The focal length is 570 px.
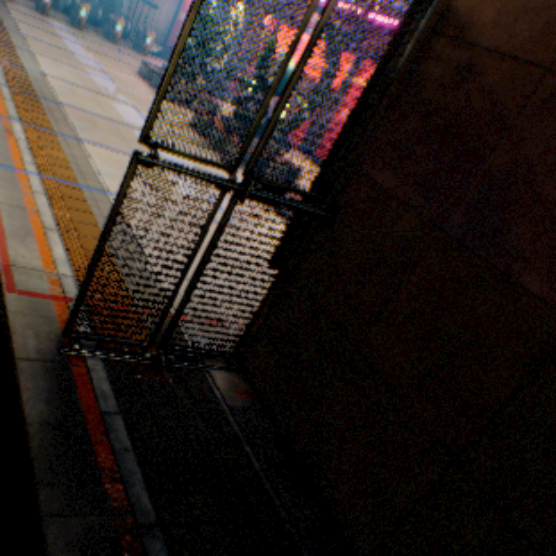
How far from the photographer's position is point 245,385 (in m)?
7.57

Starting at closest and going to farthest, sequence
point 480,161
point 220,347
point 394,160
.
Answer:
1. point 480,161
2. point 394,160
3. point 220,347

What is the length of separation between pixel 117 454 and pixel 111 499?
54cm

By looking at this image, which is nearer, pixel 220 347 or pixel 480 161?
pixel 480 161

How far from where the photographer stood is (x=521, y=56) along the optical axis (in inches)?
220

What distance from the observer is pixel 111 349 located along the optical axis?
22.1 feet

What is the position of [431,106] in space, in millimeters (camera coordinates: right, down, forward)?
(1457, -1700, 6233)

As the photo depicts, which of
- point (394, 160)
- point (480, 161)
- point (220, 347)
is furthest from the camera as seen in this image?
point (220, 347)

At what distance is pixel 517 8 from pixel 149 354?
5.10 metres

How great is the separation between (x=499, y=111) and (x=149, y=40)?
30.6 m

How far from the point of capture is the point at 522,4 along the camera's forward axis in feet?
18.7

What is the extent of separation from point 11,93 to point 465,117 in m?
12.5

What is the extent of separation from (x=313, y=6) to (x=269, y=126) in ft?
3.81

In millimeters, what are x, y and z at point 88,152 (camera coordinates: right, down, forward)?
(-4468, -2896, 12862)

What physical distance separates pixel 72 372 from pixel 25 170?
583 centimetres

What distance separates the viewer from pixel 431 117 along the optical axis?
6.20m

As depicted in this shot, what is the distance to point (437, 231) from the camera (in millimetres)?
5881

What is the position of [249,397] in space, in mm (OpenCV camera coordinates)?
(-420, 1558, 7348)

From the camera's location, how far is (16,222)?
836cm

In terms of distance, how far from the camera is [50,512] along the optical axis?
4.39m

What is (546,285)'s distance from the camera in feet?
16.5
